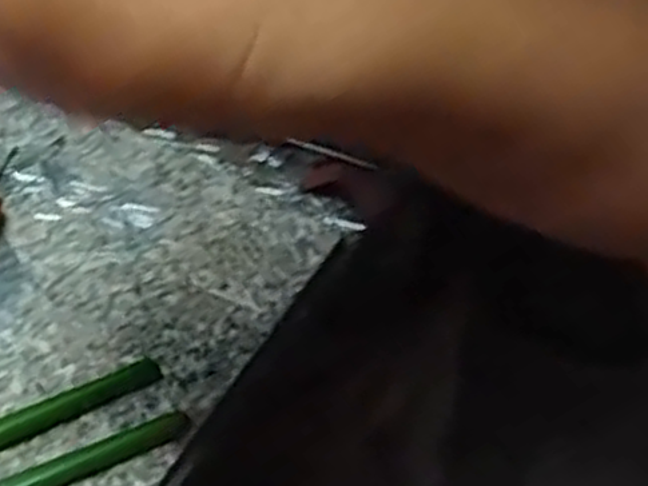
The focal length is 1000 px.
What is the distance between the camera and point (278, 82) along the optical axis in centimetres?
26.3

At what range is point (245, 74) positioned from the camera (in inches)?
10.19

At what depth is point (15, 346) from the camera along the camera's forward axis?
489mm

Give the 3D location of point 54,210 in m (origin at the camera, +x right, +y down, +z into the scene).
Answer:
(-0.155, -0.019, 0.554)

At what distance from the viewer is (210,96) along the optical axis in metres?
0.263

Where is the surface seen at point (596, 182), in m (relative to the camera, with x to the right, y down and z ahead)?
(0.086, -0.019, 0.355)

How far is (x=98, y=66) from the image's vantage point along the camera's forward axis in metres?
0.247

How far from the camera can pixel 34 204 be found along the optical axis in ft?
1.816

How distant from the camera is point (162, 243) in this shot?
0.546 metres

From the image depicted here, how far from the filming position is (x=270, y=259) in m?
0.556

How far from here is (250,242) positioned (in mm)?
560

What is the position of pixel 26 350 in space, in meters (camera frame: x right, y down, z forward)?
(-0.153, 0.054, 0.489)
